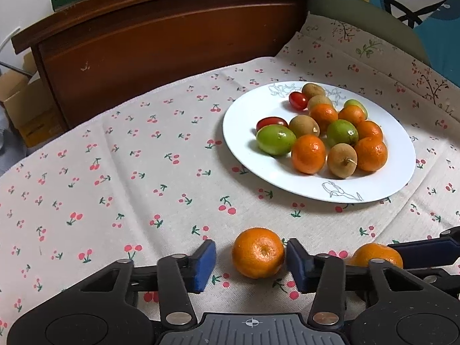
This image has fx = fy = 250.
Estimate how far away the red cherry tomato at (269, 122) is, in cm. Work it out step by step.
Physical size ≈ 2.8 cm
Edges: (256, 125), (285, 120)
Apparent size = √((285 − 256)² + (125 − 120)²) = 29 px
Distance = focal length × physical size ÷ apparent size = 250 × 2.8 ÷ 29 = 24.1 cm
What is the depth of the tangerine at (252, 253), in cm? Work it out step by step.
Physical size ≈ 3.1 cm
Edges: (232, 253), (284, 253)
Apparent size = 284 − 232 = 52 px
Distance = focal length × physical size ÷ apparent size = 250 × 3.1 ÷ 52 = 14.9 cm
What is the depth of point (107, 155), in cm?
23.4
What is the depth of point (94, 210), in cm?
18.7
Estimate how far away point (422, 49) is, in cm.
23.2
